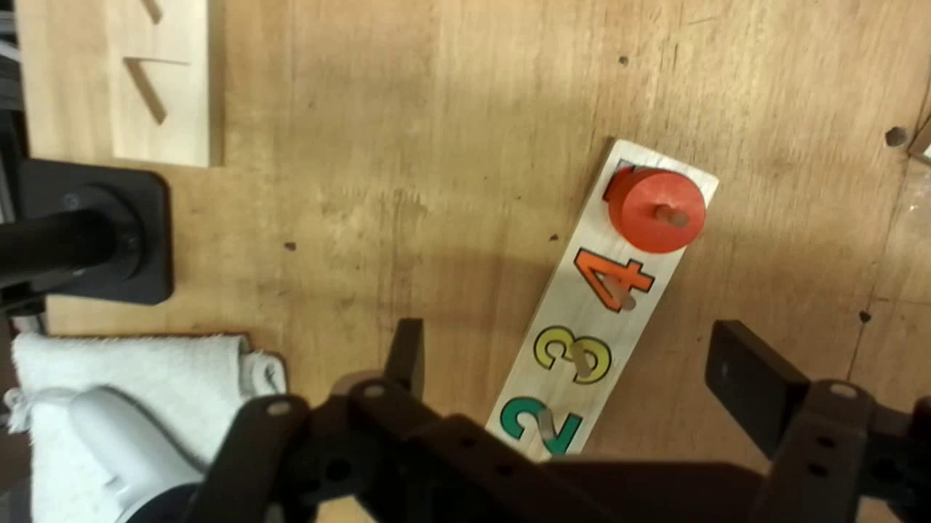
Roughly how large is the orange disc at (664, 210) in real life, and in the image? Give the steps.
Actual span ~ 4.1 cm
Edges: (608, 209), (705, 212)
Span in pixels = sqrt((705 - 608)**2 + (212 - 209)**2) = 97 px
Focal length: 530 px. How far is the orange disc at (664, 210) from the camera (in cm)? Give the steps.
Depth = focal length * actual span / span in pixels = 530 * 4.1 / 97 = 22.4 cm
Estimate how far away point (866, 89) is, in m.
0.249
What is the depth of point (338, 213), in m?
0.287
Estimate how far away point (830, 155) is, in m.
0.257
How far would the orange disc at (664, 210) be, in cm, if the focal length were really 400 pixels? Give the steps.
Depth = focal length * actual span / span in pixels = 400 * 4.1 / 97 = 16.9 cm
